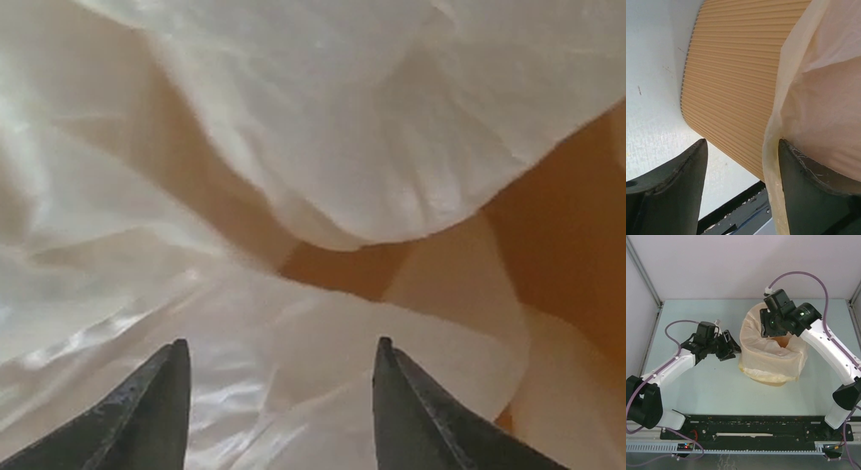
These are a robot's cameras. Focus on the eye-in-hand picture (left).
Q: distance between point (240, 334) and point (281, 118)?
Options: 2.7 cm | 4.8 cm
4.8 cm
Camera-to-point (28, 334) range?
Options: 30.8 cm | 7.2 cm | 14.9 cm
14.9 cm
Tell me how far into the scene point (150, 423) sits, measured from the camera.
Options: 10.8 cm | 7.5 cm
10.8 cm
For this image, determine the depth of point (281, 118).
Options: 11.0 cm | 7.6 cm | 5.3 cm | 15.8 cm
15.8 cm
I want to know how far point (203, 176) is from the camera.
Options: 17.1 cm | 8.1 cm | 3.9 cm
17.1 cm
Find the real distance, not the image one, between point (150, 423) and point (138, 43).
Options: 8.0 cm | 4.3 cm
8.0 cm
